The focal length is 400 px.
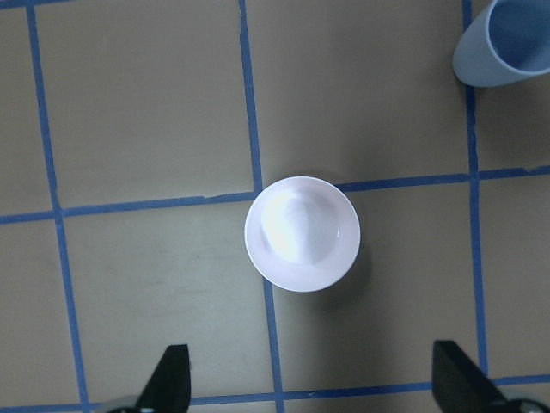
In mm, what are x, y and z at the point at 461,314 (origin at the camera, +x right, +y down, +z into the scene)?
(210, 121, 455)

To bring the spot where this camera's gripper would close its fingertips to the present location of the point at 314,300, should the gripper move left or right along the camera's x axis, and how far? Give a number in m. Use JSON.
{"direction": "right", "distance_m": 0.030}

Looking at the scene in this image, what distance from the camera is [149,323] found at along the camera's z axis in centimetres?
47.5

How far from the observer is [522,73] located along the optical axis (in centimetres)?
33.1

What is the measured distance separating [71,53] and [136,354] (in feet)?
1.17

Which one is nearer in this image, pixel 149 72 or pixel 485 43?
pixel 485 43

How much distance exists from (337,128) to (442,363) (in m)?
0.34

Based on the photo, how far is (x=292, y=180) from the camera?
1.349 feet

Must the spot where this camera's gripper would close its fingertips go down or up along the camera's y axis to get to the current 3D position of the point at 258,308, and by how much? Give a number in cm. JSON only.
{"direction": "down", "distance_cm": 6.0}

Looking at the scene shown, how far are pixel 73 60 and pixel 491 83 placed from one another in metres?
0.45

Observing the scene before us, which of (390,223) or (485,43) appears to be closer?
(485,43)

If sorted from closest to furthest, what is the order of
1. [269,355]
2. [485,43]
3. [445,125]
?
[485,43]
[445,125]
[269,355]

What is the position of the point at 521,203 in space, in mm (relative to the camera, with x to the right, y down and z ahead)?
(270, -5, 440)

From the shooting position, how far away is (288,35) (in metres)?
0.44

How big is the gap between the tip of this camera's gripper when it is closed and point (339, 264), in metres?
0.27

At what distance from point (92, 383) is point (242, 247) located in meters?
0.25

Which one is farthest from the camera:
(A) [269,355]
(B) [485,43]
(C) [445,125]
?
(A) [269,355]

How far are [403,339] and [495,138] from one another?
24.7 cm

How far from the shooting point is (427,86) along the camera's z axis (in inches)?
17.09

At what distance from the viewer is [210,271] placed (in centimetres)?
46.6

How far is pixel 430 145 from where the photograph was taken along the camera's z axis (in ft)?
1.44

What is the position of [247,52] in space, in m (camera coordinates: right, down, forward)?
(-0.032, -0.171, 0.440)

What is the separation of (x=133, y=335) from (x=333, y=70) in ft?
1.26

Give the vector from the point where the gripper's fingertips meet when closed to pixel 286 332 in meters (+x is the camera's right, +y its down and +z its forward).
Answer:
(-0.002, 0.088, 0.307)

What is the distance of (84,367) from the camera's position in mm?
484

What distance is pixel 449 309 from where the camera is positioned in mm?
455
